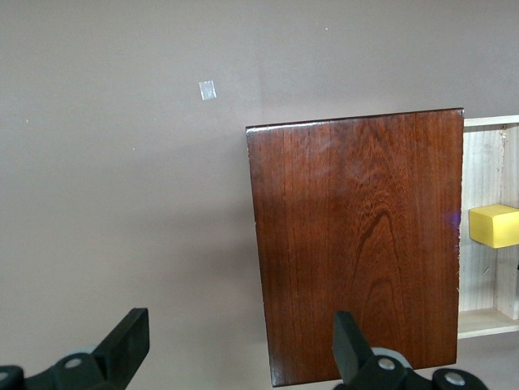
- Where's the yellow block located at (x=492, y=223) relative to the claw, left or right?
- Right.
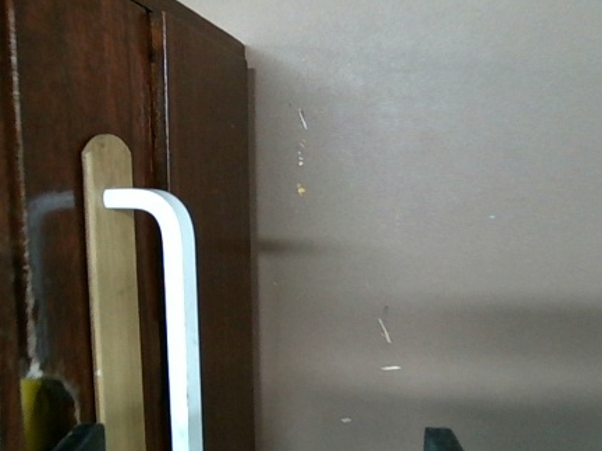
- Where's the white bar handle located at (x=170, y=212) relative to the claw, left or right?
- Left.
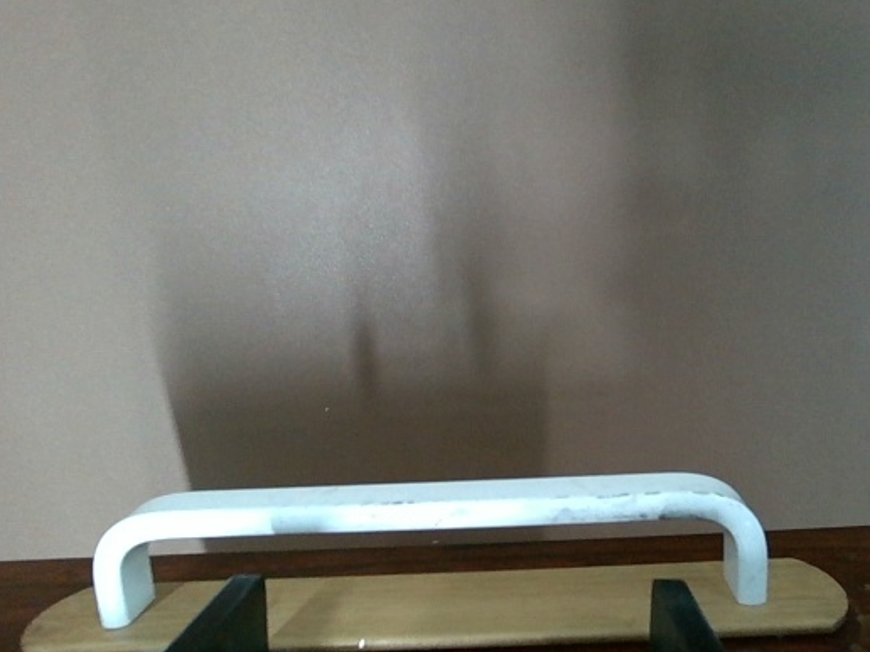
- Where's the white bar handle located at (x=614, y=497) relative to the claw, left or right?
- Right.
